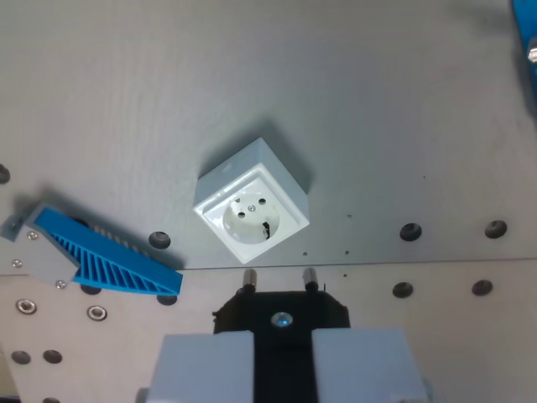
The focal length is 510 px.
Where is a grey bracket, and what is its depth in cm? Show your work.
Position in the image: (30, 252)
Edges: (9, 217), (48, 284)
Size in pixels = √((48 − 9)² + (284 − 217)²) = 78 px
Actual size ≈ 6.1 cm
Distance from the camera = focal length × actual size ÷ size in pixels = 510 × 6.1 ÷ 78 = 39.9 cm
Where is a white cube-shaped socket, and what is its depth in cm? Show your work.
Position in the image: (248, 201)
Edges: (223, 163), (278, 243)
Size in pixels = √((278 − 223)² + (243 − 163)²) = 97 px
Actual size ≈ 7.2 cm
Distance from the camera = focal length × actual size ÷ size in pixels = 510 × 7.2 ÷ 97 = 37.9 cm
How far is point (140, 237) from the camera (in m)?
0.42
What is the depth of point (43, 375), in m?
0.50
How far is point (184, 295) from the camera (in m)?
0.46
